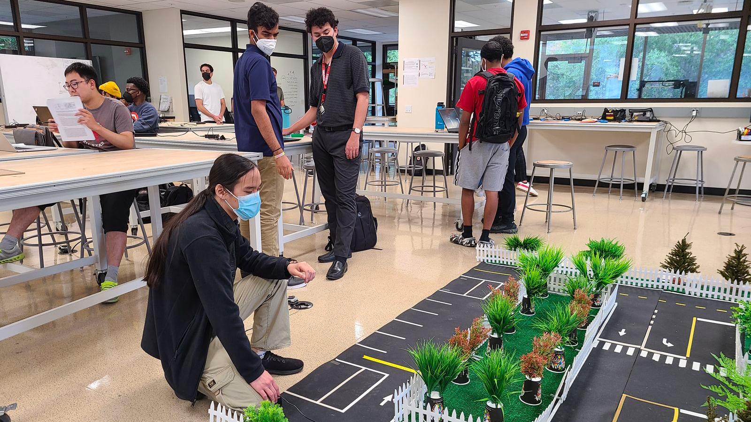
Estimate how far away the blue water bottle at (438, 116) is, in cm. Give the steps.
Endpoints: (440, 102), (439, 130)
True span: about 26.9 cm
Span in pixels = sqrt((440 - 439)^2 + (130 - 102)^2) = 28 px
Focal length: about 490 px
Depth = focal length * true span / span in pixels = 490 * 26.9 / 28 = 470.8 cm
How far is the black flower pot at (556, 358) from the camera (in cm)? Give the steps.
Endpoints: (556, 347), (556, 373)
True span: about 9.8 cm
Span in pixels = 373 - 347 = 26 px
Depth = focal length * true span / span in pixels = 490 * 9.8 / 26 = 184.7 cm
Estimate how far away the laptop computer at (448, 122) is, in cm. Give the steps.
Endpoints: (446, 108), (457, 133)
True span: about 24.3 cm
Span in pixels = sqrt((457 - 446)^2 + (133 - 108)^2) = 27 px
Depth = focal length * true span / span in pixels = 490 * 24.3 / 27 = 441.0 cm
